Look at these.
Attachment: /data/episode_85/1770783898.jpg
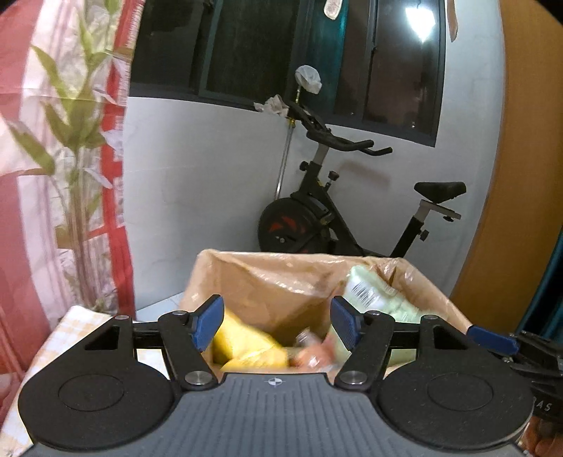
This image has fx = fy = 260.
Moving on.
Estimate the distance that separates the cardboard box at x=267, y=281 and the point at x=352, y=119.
149.6 cm
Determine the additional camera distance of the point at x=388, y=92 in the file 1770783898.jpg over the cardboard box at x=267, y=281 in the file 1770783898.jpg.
95.0 cm
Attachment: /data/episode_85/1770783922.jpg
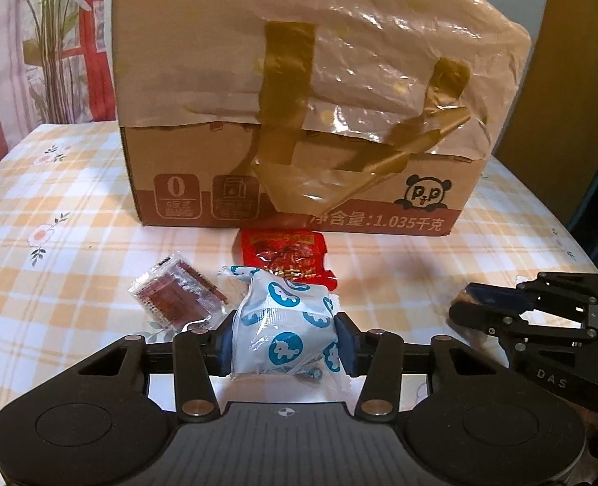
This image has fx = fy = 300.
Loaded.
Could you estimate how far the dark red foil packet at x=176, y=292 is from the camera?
19.4 cm
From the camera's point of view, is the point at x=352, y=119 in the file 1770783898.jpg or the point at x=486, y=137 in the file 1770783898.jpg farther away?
the point at x=352, y=119 in the file 1770783898.jpg
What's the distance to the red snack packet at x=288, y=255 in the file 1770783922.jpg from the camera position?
22.5 cm
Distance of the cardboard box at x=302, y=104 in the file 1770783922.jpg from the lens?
17.6 cm
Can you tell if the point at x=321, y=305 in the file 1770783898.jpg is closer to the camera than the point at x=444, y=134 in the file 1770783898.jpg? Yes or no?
yes
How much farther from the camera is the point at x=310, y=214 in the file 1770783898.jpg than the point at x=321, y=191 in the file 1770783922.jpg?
116.4 cm
